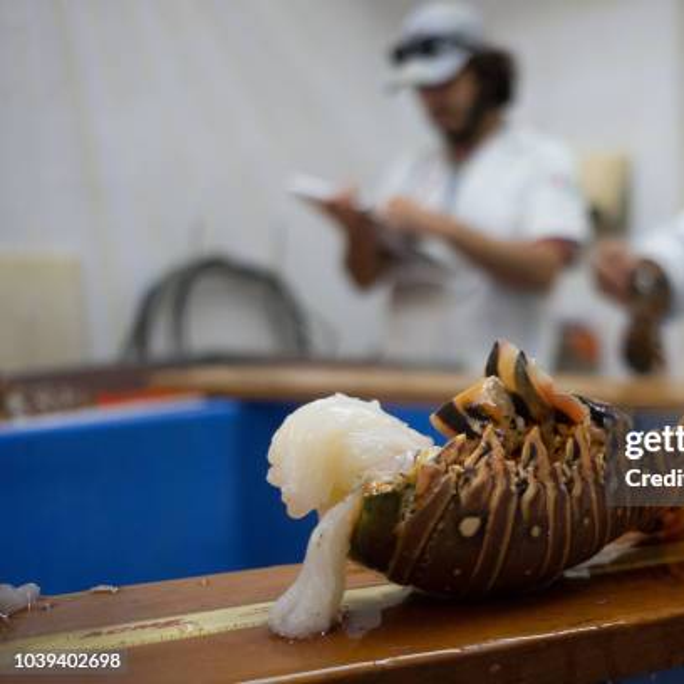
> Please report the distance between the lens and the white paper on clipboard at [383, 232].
about 7.4 ft
